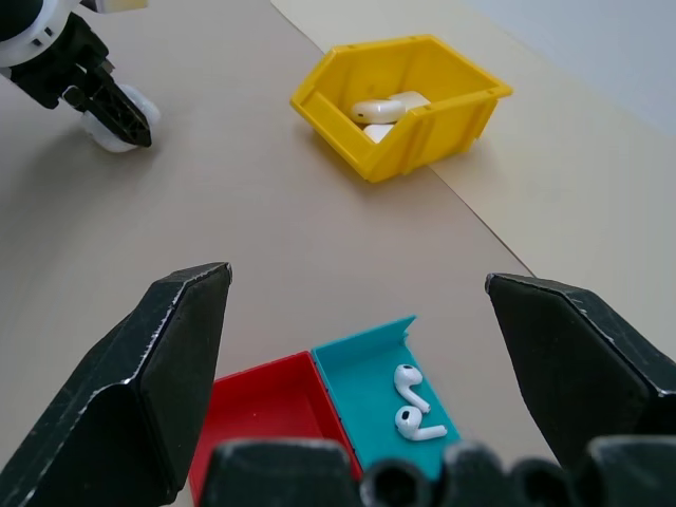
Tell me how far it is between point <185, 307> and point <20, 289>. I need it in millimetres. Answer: 250 mm.
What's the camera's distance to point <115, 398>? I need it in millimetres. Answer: 57 mm.
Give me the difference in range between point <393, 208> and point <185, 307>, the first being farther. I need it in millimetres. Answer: 292 mm.
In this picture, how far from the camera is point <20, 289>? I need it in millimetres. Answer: 256 mm.
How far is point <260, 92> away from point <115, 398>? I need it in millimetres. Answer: 442 mm.
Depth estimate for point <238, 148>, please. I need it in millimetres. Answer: 380 mm.
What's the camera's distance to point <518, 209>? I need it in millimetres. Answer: 396 mm.
